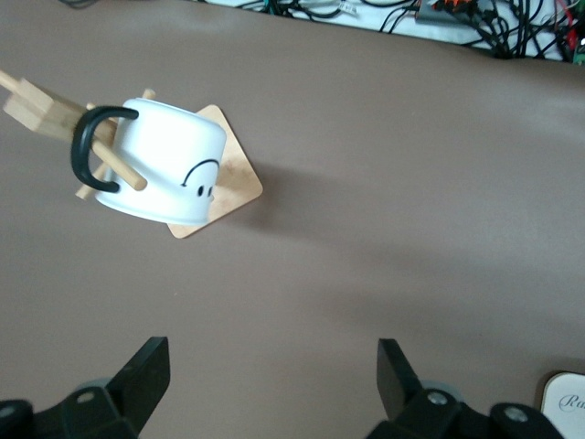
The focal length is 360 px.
the cup at <169, 160>-the tray at <564, 404> closer to camera: cup
the surface at <271, 29> z-depth (cm): 55.3
distance the tray at <564, 404> to the surface at <494, 325> (cm): 15.6
the surface at <494, 325> or the surface at <151, 390> in front: surface at <151, 390>
camera range to the surface at <452, 247> (cm): 54.3
depth of the surface at <427, 326> (cm): 54.7
lens-to-surface at <107, 413> distance (cm): 9.6
distance from camera to the surface at <126, 254> (cm): 57.0
